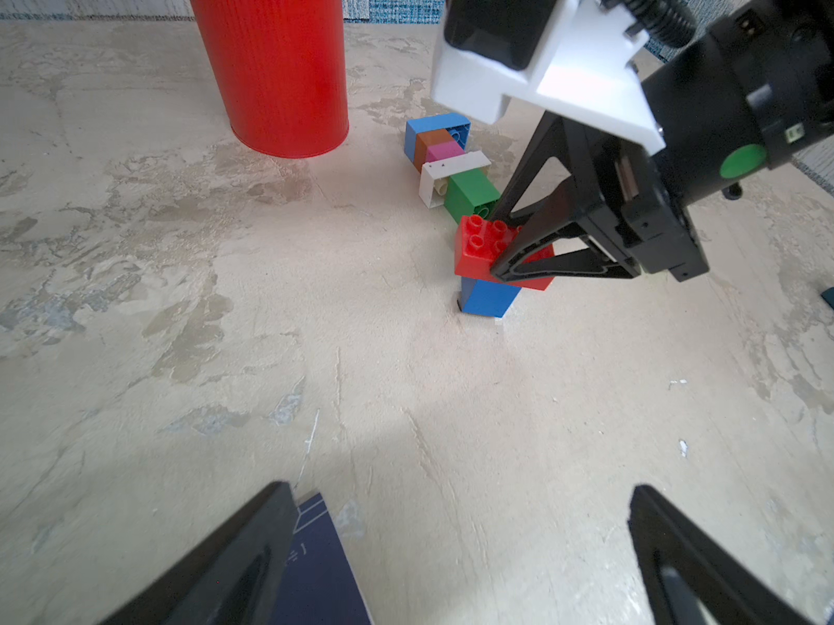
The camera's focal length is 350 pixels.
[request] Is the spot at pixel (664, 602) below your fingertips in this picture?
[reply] yes
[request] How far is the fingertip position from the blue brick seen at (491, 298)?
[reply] around 163 millimeters
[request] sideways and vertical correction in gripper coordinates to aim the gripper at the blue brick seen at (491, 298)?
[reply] right: 16 millimeters; down: 21 millimeters
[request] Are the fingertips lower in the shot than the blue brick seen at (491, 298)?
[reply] yes
